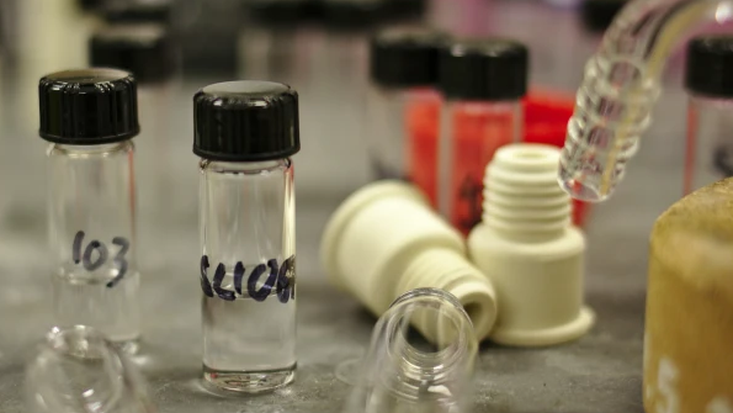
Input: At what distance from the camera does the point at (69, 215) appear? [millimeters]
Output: ~295 mm
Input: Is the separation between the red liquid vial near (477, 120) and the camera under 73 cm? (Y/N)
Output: Y
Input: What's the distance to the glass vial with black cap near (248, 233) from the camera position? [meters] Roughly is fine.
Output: ~0.28 m
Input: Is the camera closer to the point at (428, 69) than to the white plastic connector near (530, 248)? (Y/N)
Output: N
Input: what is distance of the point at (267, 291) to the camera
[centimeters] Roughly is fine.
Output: ~27 cm
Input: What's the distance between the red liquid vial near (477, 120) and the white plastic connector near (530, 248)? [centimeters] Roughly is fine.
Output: ~4 cm
